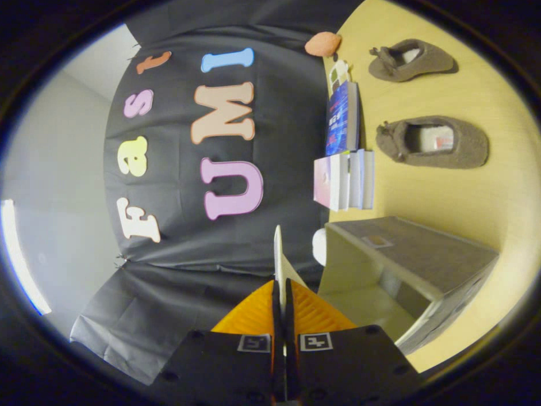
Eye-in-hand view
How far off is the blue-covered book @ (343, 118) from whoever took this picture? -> 18.1 in
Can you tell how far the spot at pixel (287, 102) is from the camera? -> 31.9 in
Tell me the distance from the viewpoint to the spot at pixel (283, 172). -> 35.2 in
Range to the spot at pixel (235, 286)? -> 34.2 in
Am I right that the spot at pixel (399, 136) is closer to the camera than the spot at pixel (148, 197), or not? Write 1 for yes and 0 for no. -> 1
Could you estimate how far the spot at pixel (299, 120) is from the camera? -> 32.8 in
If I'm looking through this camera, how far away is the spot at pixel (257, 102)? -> 32.0 in
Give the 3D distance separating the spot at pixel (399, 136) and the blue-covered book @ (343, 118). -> 10.8 in
